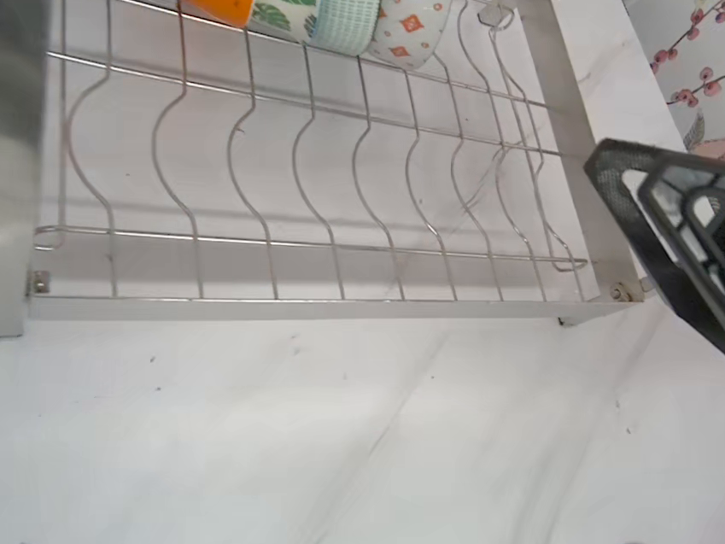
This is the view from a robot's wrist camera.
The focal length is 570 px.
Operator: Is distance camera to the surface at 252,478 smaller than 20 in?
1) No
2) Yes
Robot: 2
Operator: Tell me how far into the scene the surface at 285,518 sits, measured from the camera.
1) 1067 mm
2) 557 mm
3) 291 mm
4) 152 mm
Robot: 3
